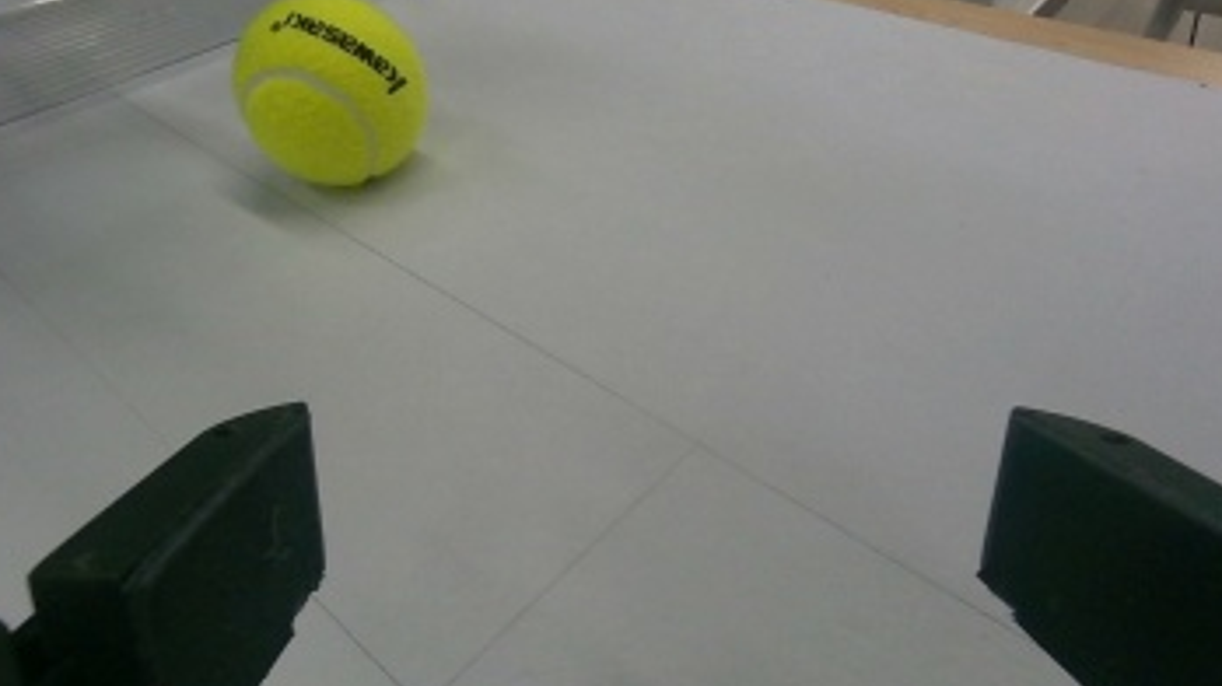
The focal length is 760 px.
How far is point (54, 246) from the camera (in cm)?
27.8
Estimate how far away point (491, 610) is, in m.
0.170
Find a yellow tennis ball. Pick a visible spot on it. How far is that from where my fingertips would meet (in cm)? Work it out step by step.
Where the fingertips would meet: pixel (640, 446), depth ≈ 11.2 cm
Yellow tennis ball: pixel (330, 78), depth ≈ 25.2 cm
Forward = object depth − fingertip depth = 25.2 − 11.2 = 14.0 cm
Right of the fingertips ≈ -9.2 cm
Down from the fingertips ≈ -11.4 cm
Straight-line distance = √(forward² + right² + down²) = √(14.0² + (-9.2)² + (-11.4)²) = 20.3 cm
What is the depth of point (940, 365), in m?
0.216
